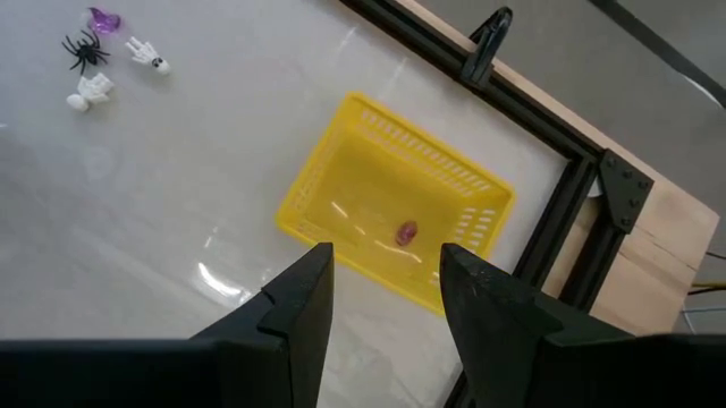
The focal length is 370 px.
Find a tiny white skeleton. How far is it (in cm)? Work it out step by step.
Location: (148, 57)
Opposite edges: (125, 43), (169, 64)
Size in the image = √((169 - 125)² + (64 - 43)²) = 49 px
Actual size ≈ 3.9 cm
Distance = focal length · actual size / size in the image = 370 · 3.9 / 49 = 29.4 cm
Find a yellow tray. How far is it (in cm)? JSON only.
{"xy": [383, 179], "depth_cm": 32.4}
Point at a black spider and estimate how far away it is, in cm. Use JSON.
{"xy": [89, 52], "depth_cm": 28.7}
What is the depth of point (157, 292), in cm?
29.0
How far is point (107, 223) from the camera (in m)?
0.285
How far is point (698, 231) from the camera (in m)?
0.396
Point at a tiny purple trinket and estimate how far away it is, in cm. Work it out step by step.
Location: (104, 23)
Opposite edges: (91, 18), (118, 27)
Size in the image = √((118 - 91)² + (27 - 18)²) = 28 px
Actual size ≈ 2.1 cm
Distance = focal length · actual size / size in the image = 370 · 2.1 / 28 = 27.8 cm
